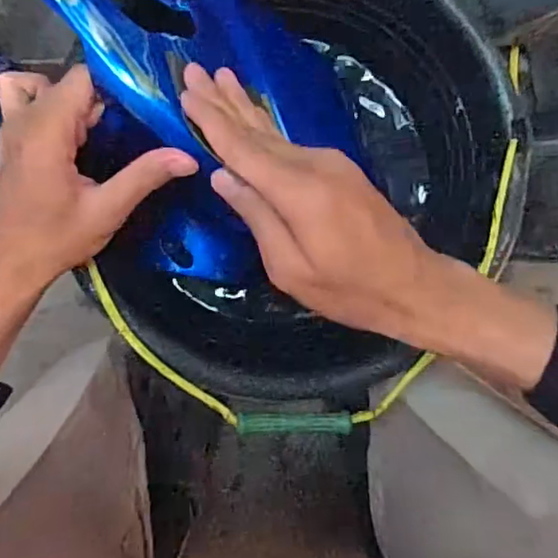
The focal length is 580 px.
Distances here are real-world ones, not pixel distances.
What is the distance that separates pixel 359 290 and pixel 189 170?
0.120 metres

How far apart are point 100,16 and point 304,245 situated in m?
0.166

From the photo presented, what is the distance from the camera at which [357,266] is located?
0.283 metres

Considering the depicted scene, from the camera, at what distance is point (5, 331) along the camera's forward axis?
1.109 ft

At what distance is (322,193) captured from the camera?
0.274 meters

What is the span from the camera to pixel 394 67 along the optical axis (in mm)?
496

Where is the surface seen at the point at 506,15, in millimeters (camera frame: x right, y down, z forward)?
(237, -279, 590)

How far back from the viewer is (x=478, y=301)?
0.294m

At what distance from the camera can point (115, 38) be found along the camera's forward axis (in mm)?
297

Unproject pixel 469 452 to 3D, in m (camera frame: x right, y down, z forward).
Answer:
(0.114, 0.101, 0.360)

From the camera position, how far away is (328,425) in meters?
0.394

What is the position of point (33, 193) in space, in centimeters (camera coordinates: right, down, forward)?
(-13.4, -4.9, 31.0)

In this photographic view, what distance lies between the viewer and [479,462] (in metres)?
0.347

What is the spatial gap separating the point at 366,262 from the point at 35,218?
183mm

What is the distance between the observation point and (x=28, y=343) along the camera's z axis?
1.948 feet

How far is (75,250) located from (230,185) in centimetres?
10.6

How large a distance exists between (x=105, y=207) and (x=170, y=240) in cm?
10.8
